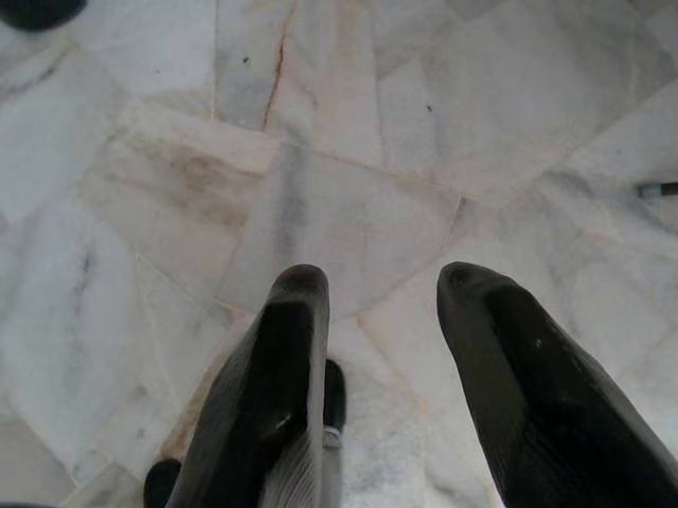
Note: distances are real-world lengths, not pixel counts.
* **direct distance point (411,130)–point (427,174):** 9.3 cm
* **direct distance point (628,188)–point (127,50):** 100.7 cm
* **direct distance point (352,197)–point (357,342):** 25.4 cm
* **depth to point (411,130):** 79.9 cm
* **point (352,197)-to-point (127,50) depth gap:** 12.4 cm
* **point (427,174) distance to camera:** 77.1 cm
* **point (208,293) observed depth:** 73.7 cm
